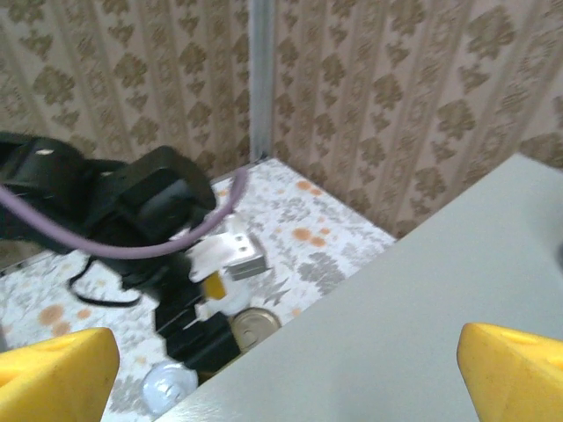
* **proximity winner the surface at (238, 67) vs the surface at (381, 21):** the surface at (381, 21)
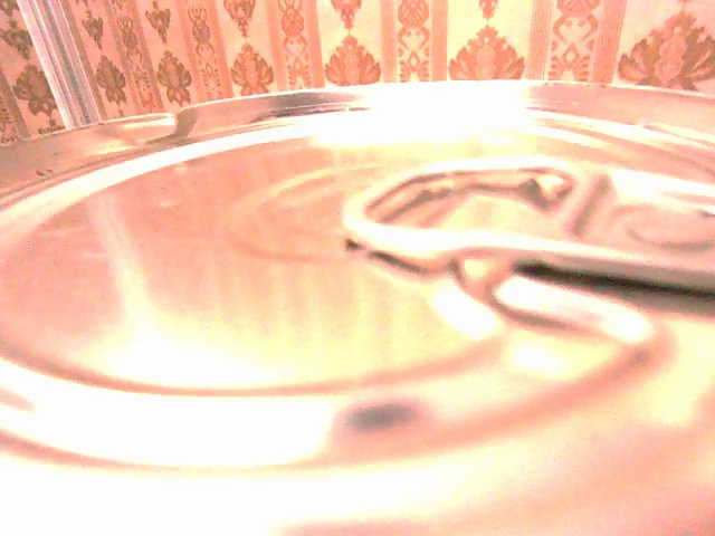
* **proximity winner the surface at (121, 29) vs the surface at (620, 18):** the surface at (620, 18)
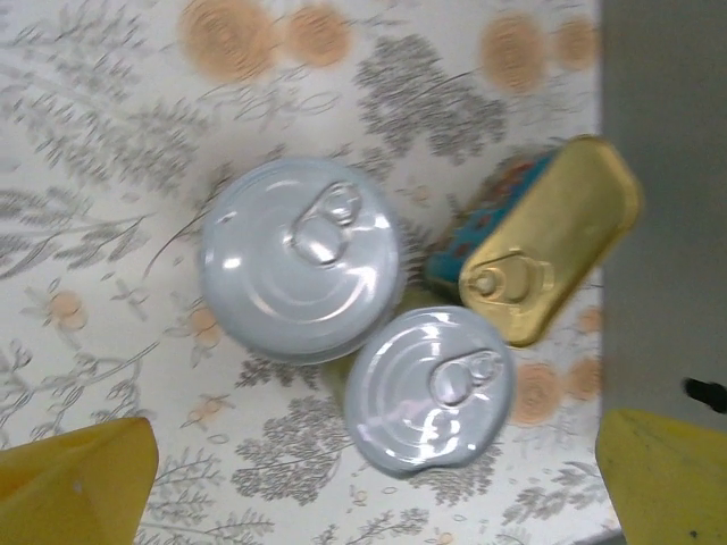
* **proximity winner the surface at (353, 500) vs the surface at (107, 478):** the surface at (107, 478)
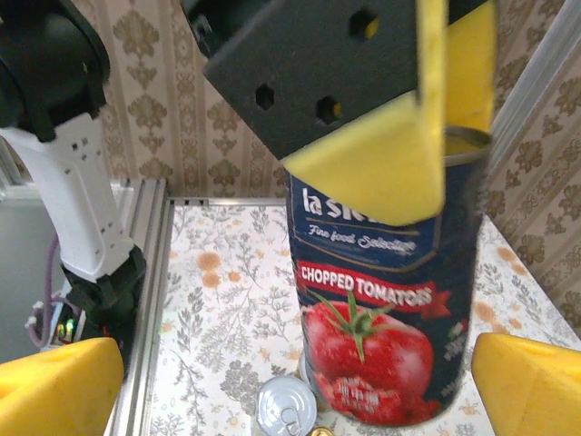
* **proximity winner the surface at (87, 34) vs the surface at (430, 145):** the surface at (430, 145)
